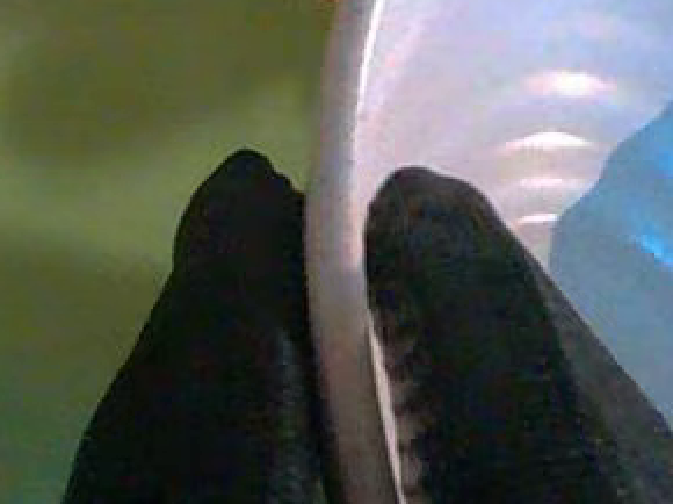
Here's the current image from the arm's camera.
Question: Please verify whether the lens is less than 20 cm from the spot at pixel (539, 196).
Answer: yes

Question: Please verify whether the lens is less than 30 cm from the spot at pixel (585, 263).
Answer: yes

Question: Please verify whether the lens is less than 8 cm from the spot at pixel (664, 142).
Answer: no

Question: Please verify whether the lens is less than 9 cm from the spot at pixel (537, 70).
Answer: no

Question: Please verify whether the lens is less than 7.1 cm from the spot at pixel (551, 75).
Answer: no

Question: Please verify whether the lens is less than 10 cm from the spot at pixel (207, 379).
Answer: yes

